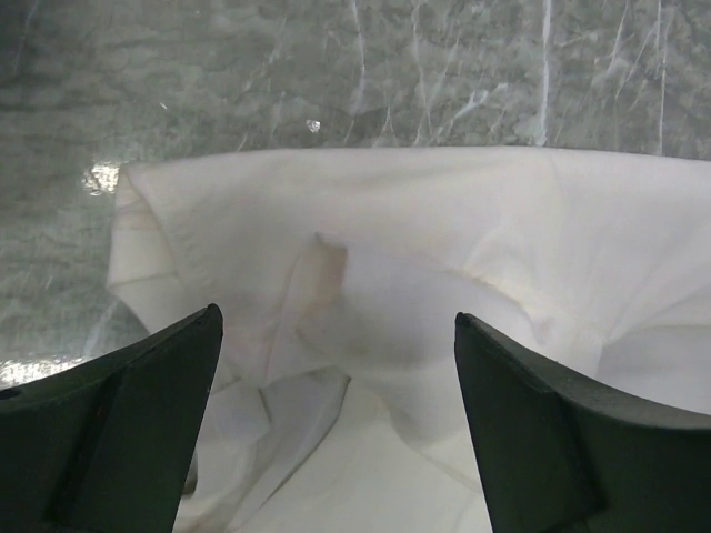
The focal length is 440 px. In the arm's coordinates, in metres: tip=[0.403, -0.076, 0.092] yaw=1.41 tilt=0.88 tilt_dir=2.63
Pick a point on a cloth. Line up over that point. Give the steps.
Cloth: at (430, 222)
Where the gripper would land: (298, 300)
Error right in the image ~ 0.079 m
Error up in the image ~ 0.037 m
Image right, in the arm's axes = (cos(yaw), sin(yaw)) = (cos(1.41), sin(1.41)) = (0.160, 0.987)
Image up, in the arm's axes = (-sin(yaw), cos(yaw)) = (-0.987, 0.160)
Move = error right * image right + error up * image up = 0.079 * (0.160, 0.987) + 0.037 * (-0.987, 0.160) = (-0.024, 0.084) m
Target = tip + move = (0.403, -0.076) + (-0.024, 0.084) = (0.379, 0.008) m
Length of the move = sqrt((-0.024)**2 + 0.084**2) = 0.087 m
Lined up before the move (within 0.02 m)? 0.087 >= 0.02, so no
